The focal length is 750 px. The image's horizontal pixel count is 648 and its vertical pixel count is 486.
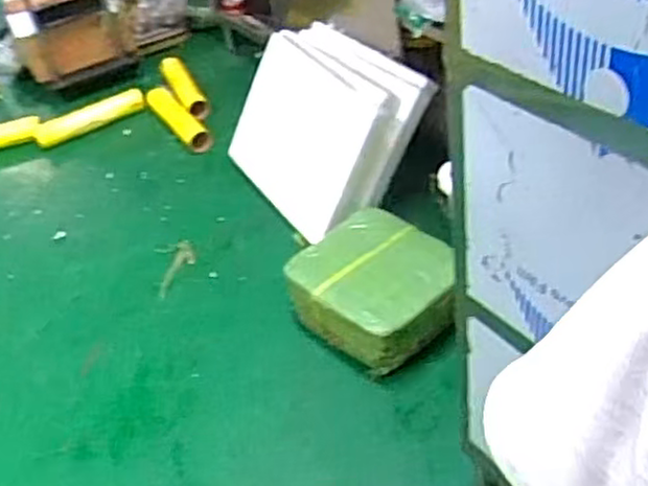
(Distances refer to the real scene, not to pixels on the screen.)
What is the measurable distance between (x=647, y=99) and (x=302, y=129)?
174.9 centimetres

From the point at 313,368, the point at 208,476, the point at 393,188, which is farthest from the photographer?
the point at 393,188

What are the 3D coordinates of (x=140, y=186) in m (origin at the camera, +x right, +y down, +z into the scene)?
(-0.650, -0.200, 2.674)

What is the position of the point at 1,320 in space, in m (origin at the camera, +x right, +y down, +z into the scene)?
(-0.956, 0.229, 2.246)

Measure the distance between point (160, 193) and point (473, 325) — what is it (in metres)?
1.656

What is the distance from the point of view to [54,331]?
2.180 metres

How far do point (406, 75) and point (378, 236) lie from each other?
0.549m

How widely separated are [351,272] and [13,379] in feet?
3.149

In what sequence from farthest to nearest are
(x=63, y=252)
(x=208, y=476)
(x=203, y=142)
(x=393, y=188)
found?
(x=203, y=142), (x=63, y=252), (x=393, y=188), (x=208, y=476)

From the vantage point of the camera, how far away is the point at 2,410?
1955 mm

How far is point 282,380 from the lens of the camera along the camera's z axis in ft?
6.150

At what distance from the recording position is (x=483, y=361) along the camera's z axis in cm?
121.9

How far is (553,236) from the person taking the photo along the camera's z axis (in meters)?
0.951

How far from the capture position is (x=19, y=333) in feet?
7.183

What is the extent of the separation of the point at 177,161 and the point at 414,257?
1145mm

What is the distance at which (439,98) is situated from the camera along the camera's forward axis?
2.182 m

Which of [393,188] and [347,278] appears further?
[393,188]

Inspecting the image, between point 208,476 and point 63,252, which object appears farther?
point 63,252

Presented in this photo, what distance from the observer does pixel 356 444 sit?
69.56 inches

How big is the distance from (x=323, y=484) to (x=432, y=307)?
483 millimetres

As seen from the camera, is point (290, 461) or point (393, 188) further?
point (393, 188)

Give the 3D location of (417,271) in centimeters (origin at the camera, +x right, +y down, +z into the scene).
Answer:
(23.5, 7.1, 189.3)

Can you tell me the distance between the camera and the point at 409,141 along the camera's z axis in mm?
2164
